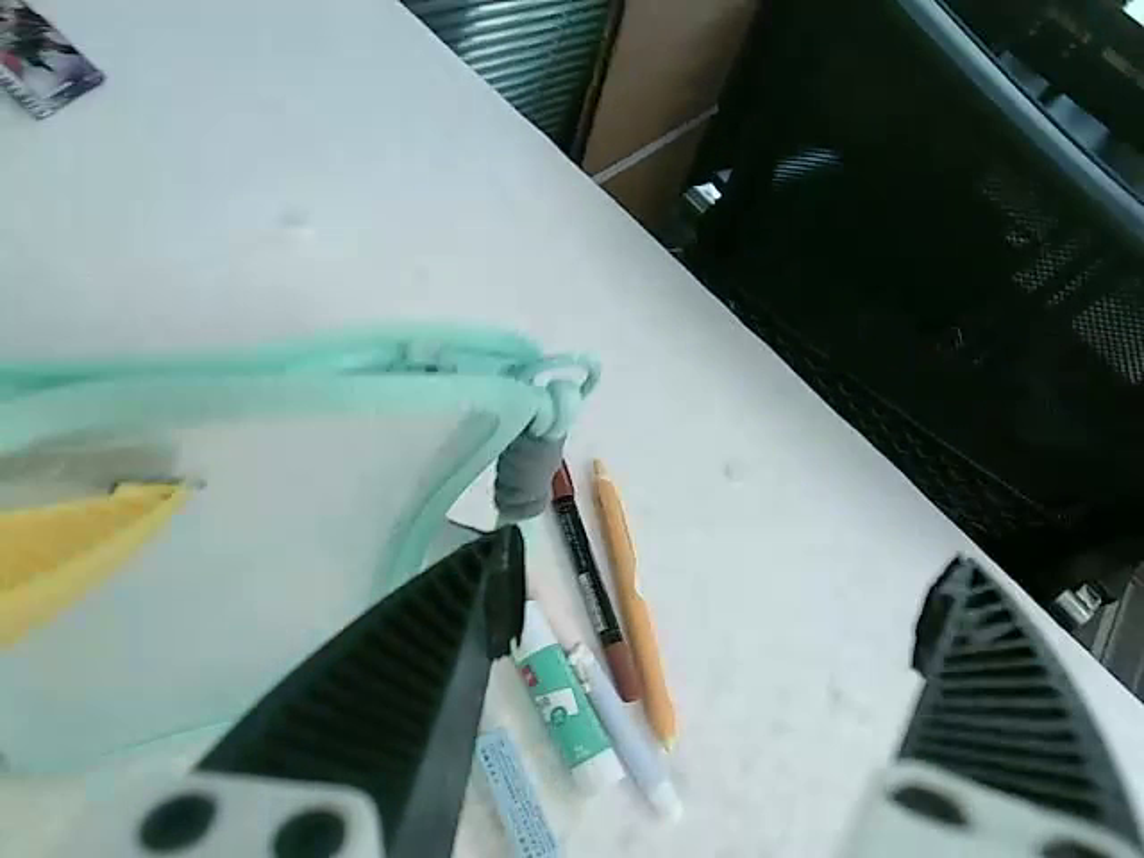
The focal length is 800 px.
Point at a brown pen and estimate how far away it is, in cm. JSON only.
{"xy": [590, 592], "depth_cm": 38.5}
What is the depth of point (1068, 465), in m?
0.592
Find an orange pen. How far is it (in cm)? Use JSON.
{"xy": [635, 610], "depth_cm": 38.5}
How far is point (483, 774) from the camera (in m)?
0.323
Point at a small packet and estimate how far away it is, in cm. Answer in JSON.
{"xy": [510, 787], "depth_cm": 31.9}
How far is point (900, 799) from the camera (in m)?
0.078
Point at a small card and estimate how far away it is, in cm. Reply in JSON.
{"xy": [40, 81], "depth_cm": 44.6}
